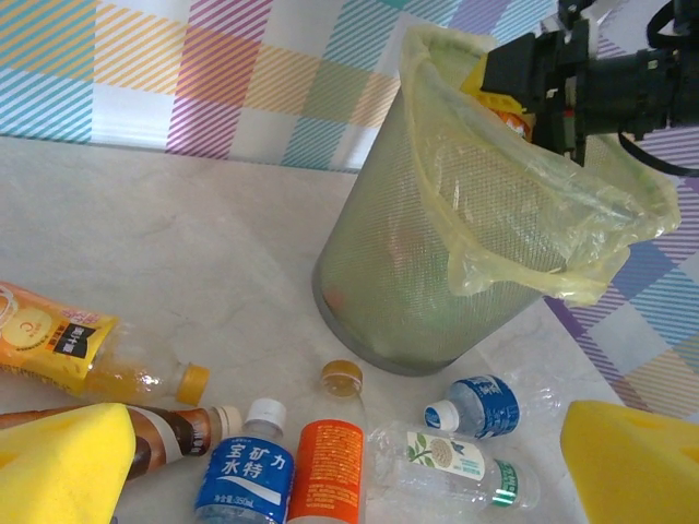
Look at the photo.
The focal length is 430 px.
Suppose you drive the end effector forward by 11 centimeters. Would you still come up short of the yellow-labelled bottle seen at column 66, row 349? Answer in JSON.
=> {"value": true}
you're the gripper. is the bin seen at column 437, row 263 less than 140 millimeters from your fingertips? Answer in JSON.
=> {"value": false}
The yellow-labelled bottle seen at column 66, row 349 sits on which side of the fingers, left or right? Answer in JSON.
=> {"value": "left"}
